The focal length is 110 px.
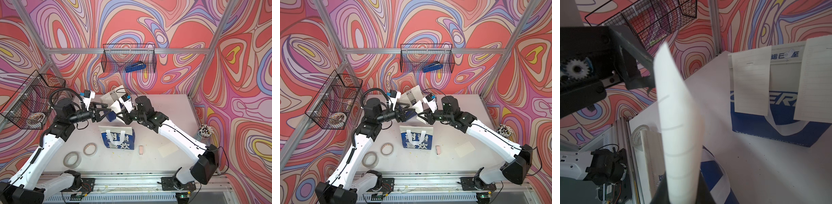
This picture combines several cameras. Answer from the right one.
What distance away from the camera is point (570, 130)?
515mm

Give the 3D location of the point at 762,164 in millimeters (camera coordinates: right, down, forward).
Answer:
(192, 171, 358)

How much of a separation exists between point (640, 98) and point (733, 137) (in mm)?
533

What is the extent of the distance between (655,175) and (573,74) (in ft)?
0.45

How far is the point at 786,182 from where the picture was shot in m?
0.32

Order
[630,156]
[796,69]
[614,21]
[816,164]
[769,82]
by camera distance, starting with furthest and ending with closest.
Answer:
[630,156] → [614,21] → [816,164] → [769,82] → [796,69]

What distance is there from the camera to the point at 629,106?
632mm

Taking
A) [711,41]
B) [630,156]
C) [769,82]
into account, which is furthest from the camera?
[711,41]

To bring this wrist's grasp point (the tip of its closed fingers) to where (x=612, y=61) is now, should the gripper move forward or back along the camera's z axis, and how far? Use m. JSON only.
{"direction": "forward", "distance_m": 0.034}

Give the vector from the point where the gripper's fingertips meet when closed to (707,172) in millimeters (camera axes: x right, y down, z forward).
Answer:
(32, 77, 131)

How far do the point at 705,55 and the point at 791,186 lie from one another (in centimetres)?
68.4

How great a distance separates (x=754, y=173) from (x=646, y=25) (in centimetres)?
64.7

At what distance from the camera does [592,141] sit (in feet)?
1.93

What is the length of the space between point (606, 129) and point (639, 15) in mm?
590

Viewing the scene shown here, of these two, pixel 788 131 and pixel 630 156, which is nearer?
pixel 788 131

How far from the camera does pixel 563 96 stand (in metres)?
0.09

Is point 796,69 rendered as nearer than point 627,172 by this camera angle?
Yes

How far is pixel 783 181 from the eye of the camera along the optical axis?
12.84 inches

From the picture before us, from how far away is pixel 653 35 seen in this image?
1.655 feet

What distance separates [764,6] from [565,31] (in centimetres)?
59.7

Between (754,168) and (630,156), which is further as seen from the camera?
(630,156)

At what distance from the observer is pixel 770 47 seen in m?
0.24

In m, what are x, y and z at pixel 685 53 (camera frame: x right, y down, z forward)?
(-0.067, -0.267, 0.675)

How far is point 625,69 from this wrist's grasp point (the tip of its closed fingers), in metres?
0.12

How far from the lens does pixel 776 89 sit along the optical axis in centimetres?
27.6

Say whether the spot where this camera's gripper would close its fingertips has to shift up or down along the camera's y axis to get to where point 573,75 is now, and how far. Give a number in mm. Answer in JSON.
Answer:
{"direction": "up", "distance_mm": 75}

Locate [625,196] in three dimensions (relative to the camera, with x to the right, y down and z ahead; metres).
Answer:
(-0.253, 0.311, 0.378)
